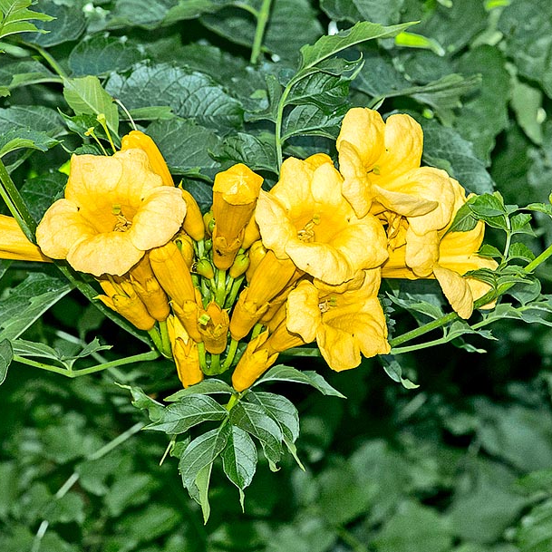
**The green leaf at (x=177, y=94) is how far from the camera, in meters? Tell me briefly.**
The camera is separated from the green leaf at (x=177, y=94) by 0.524 m.

